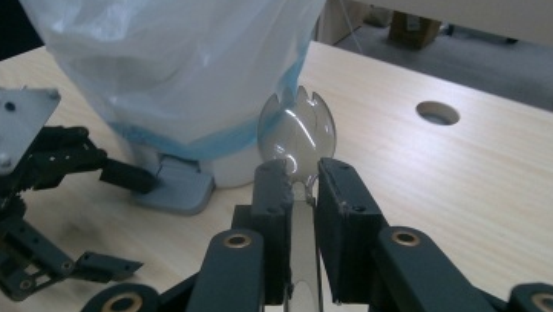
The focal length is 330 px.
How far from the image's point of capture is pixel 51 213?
282 mm

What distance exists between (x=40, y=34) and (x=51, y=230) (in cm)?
16.9

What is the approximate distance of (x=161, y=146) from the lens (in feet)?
0.877

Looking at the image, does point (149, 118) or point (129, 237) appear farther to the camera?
point (129, 237)

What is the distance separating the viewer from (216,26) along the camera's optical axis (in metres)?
0.180

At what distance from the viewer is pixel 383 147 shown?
1.162ft

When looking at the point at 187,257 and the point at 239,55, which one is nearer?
the point at 239,55

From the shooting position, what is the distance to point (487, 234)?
0.910 ft

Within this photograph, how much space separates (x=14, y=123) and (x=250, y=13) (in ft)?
0.440

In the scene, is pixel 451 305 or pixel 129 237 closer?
pixel 451 305

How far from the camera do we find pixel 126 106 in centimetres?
23.2

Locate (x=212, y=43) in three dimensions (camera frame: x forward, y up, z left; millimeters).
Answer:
(187, 63, 36)

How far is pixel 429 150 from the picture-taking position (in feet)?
1.154

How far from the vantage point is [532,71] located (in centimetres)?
174.5

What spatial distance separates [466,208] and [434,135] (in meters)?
0.101

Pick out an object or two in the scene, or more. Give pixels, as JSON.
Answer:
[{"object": "clear plastic spork", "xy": [297, 132]}]

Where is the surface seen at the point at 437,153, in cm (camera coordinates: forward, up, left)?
(34.8, 0.2, -16.7)

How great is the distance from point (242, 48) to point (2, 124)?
5.10 inches
